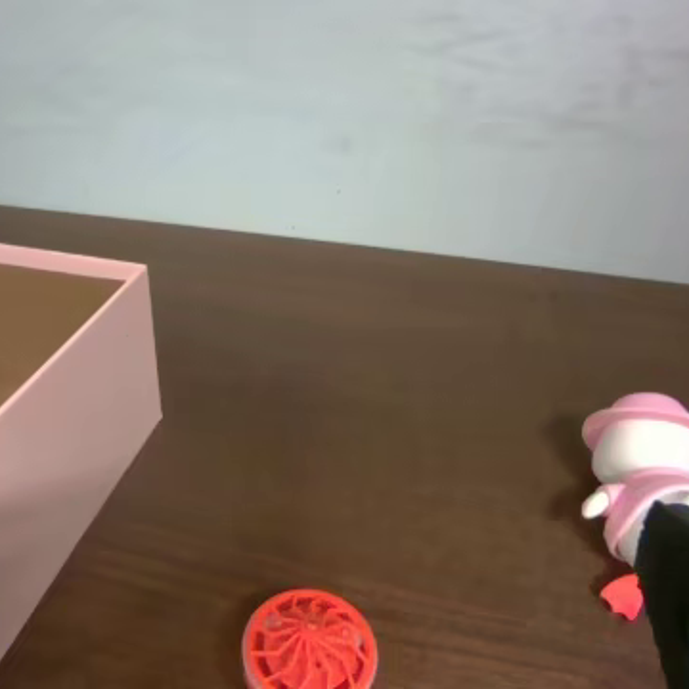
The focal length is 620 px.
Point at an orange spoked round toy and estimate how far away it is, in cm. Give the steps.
Location: (309, 640)
Opposite edges: (244, 639), (374, 639)
Size in pixels = 374 - 244 = 130 px
Real size ≈ 5.1 cm
Depth = focal length · real size / size in pixels = 620 · 5.1 / 130 = 24.3 cm
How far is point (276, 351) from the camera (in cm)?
45.5
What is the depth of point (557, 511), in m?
0.332
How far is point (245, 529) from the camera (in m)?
0.315
